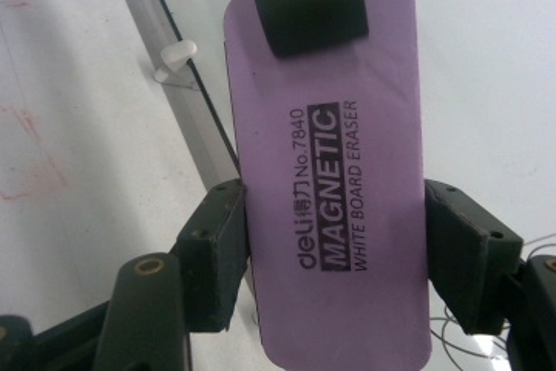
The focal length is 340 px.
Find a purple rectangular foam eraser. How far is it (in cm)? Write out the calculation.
Pixel: (326, 102)
Endpoints: (247, 188), (421, 180)
Size in the image = √((421 − 247)² + (188 − 180)²) = 174 px
True size ≈ 4.3 cm
Depth = focal length × true size / size in the image = 340 × 4.3 / 174 = 8.4 cm
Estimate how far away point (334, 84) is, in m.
0.077
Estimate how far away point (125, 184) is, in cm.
17.7
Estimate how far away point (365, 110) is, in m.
0.077
